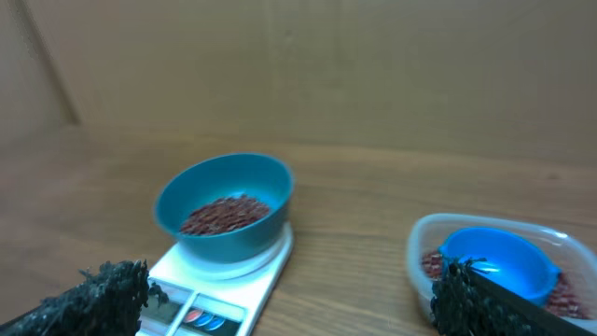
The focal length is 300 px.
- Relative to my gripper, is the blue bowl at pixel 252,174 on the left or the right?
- left
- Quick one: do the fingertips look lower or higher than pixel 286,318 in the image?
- higher
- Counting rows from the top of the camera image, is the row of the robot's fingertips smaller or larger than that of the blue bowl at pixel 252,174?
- larger
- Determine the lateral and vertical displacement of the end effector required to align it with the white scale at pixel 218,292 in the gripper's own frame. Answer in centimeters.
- left 8.8 cm, then down 20.0 cm
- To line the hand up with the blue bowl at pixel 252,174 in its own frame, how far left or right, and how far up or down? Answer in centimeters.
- left 6.6 cm, then down 12.2 cm
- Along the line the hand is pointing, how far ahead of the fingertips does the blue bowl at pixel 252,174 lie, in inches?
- 12.8 in
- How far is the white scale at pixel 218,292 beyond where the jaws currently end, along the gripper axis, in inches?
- 7.0 in
